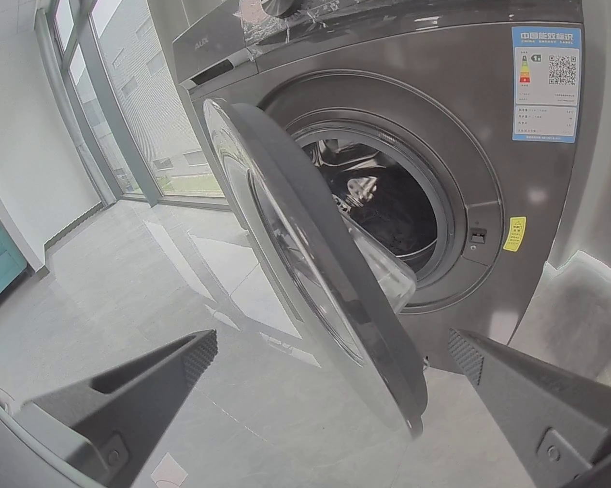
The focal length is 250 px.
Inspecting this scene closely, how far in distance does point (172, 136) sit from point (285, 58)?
1.82m

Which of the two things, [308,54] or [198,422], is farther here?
[198,422]

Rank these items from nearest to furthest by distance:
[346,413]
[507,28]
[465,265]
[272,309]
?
[507,28] → [465,265] → [346,413] → [272,309]

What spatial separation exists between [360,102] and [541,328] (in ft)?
2.53

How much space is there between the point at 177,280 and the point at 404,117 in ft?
4.30

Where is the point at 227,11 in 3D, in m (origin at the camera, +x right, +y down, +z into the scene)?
(-0.119, -0.313, 0.251)

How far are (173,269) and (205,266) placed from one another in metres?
0.23

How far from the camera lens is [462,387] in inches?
20.33

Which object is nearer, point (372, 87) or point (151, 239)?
point (372, 87)

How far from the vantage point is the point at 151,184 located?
2.28m

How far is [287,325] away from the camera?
2.788 feet

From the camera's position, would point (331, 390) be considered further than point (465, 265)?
Yes

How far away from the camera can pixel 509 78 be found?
0.489ft

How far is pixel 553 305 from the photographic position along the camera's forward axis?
0.54 metres

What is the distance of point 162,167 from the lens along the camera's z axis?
207.0 cm

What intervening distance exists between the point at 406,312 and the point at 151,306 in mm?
1165

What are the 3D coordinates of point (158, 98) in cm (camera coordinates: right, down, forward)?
(-107.8, -99.0, 147.4)

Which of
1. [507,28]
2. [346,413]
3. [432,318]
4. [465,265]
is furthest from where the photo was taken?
[346,413]

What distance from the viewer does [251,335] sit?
85.7 centimetres

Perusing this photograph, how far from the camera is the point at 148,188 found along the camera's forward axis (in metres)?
2.28

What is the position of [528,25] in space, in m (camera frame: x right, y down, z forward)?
(0.183, -0.176, 0.108)

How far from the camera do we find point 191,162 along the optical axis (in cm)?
177.2

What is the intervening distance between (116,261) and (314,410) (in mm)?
1785
